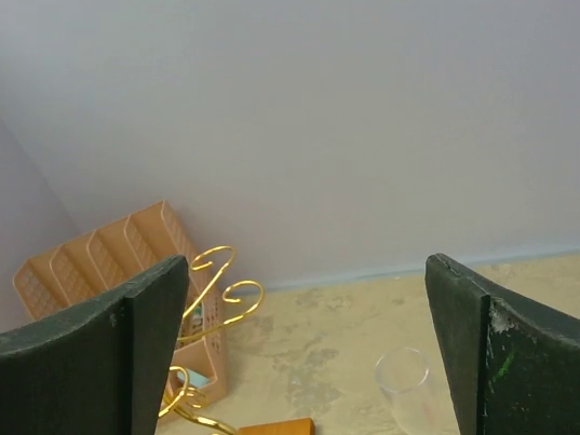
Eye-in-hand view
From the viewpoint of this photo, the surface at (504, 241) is 0.778 m away.
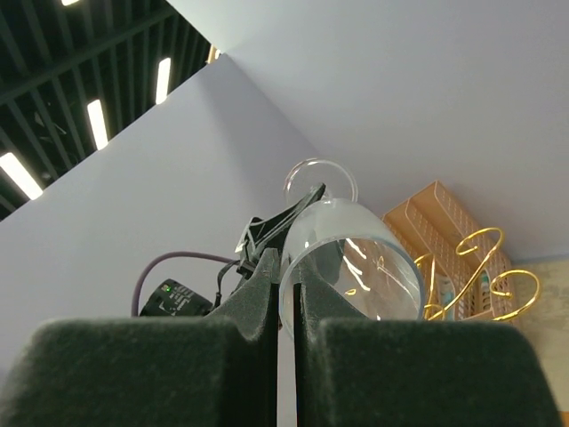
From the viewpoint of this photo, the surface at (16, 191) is 2.848 m away.
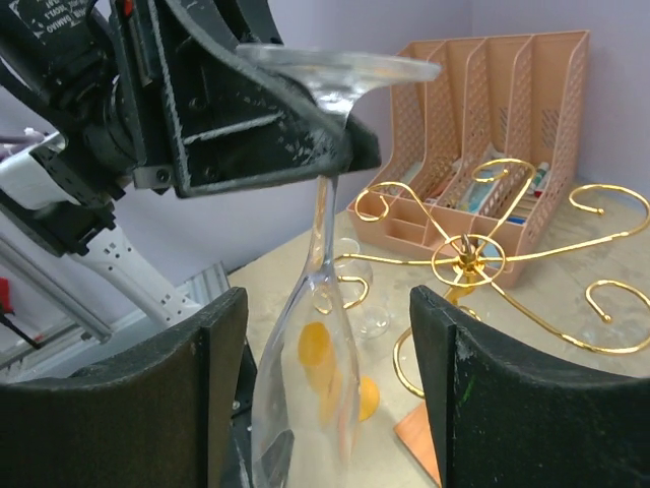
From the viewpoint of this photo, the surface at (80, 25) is 0.209 m away.
